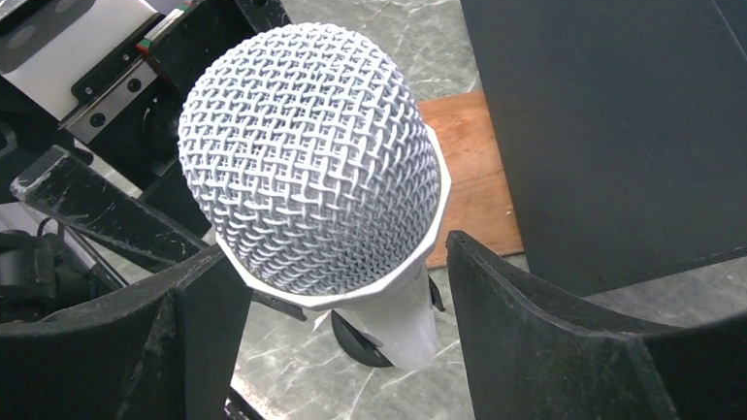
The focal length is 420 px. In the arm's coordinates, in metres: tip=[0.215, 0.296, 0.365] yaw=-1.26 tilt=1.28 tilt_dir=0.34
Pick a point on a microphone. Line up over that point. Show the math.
Microphone: pixel (316, 173)
Where the gripper would land: (349, 238)
Offset right in the picture ≈ 0.007 m, after correcting for the viewing angle (in raw pixels, the point is left of the landing spot)
Offset up in the picture ≈ -0.014 m, after correcting for the viewing angle (in raw pixels, the point is above the landing spot)
Picture right, in the arm's axes = (cos(yaw), sin(yaw)) = (cos(-1.26), sin(-1.26)) = (0.306, -0.952)
Picture up, in the arm's axes = (-sin(yaw), cos(yaw)) = (0.952, 0.306)
Move = offset right * picture right + offset up * picture up = 0.007 * (0.306, -0.952) + (-0.014) * (0.952, 0.306) = (-0.011, -0.011) m
New position = tip + move = (0.215, 0.296) + (-0.011, -0.011) = (0.204, 0.285) m
Length of the move = sqrt((-0.011)^2 + (-0.011)^2) = 0.016 m
Lined up already (within 0.02 m)? 0.016 < 0.02, so yes
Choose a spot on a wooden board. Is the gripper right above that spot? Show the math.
Wooden board: pixel (479, 215)
Where the gripper would land: (349, 238)
Offset right in the picture ≈ 0.103 m
Offset up in the picture ≈ 0.124 m
Picture right, in the arm's axes = (cos(yaw), sin(yaw)) = (cos(-1.26), sin(-1.26)) = (0.306, -0.952)
Picture up, in the arm's axes = (-sin(yaw), cos(yaw)) = (0.952, 0.306)
Move = offset right * picture right + offset up * picture up = 0.103 * (0.306, -0.952) + 0.124 * (0.952, 0.306) = (0.150, -0.060) m
New position = tip + move = (0.215, 0.296) + (0.150, -0.060) = (0.365, 0.236) m
Length of the move = sqrt(0.150^2 + (-0.060)^2) = 0.162 m
Lined up (within 0.02 m)? 0.162 >= 0.02, so no
